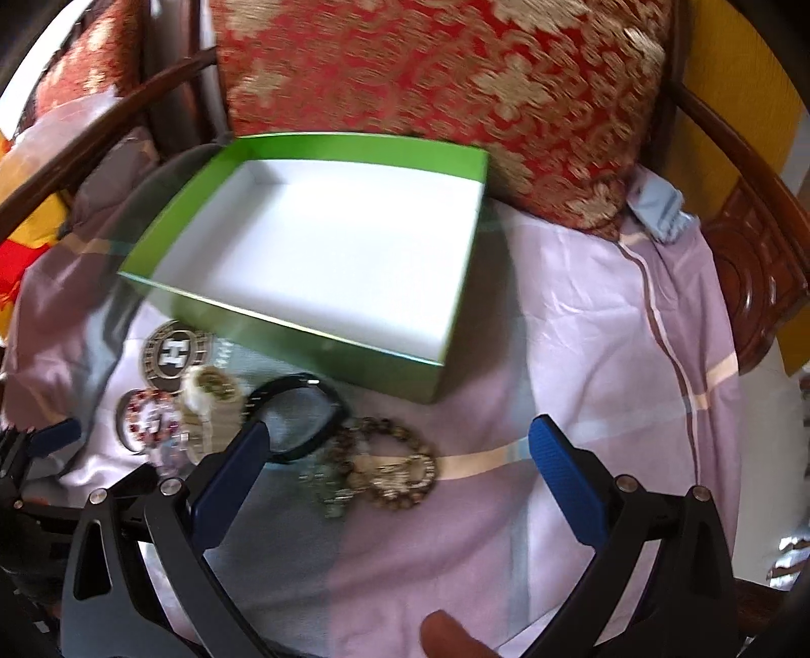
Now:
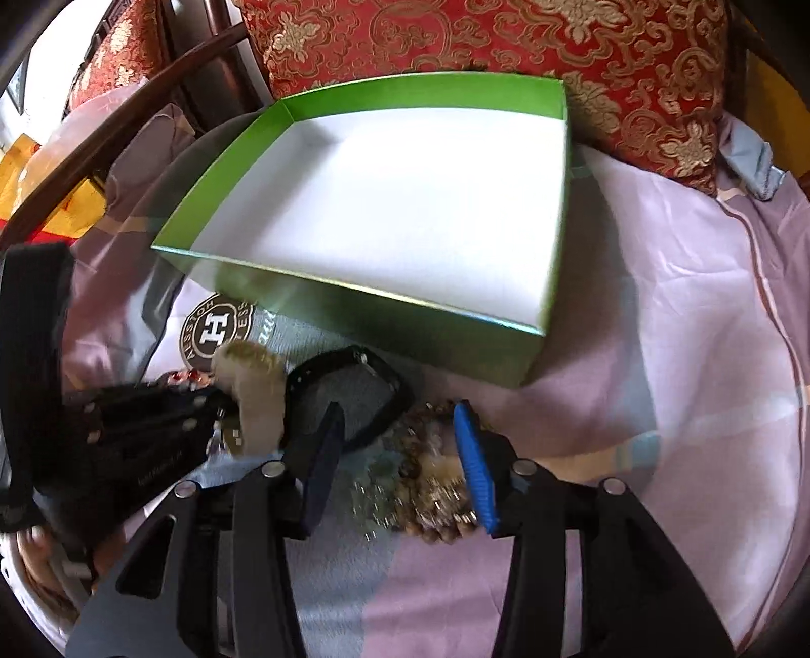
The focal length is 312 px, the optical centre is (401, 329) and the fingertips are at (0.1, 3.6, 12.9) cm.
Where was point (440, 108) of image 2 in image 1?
[378, 164]
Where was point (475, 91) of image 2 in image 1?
[410, 154]
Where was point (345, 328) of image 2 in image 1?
[292, 357]
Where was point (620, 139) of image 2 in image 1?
[532, 199]
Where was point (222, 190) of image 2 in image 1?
[181, 222]
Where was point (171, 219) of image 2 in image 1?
[136, 247]
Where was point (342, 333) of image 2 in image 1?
[290, 361]
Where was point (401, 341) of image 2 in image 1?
[338, 369]
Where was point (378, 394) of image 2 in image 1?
[321, 411]
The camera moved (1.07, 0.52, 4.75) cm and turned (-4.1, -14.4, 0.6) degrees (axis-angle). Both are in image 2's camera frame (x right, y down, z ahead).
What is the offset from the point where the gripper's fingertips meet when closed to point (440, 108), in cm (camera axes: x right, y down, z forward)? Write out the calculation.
Same point in image 1: (378, 164)
Lens distortion: too large to triangulate
Depth ≈ 21.0 cm
Right of the camera ≈ 3.3 cm
Down from the camera ≈ -18.5 cm
From the fingertips = (right, down, depth) − fingertips = (3.3, -18.5, 21.0) − (0.1, 3.6, 12.9) = (3.2, -22.1, 8.1) cm
Is that point where the fingertips would close? no
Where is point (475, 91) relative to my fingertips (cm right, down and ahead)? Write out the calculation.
Same point in image 1: (410, 154)
Lens distortion: too large to triangulate
Depth ≈ 18.3 cm
Right of the camera ≈ 5.7 cm
Down from the camera ≈ -18.3 cm
From the fingertips = (right, down, depth) − fingertips = (5.7, -18.3, 18.3) − (0.1, 3.6, 12.9) = (5.6, -21.9, 5.4) cm
Is that point where the fingertips would close? no
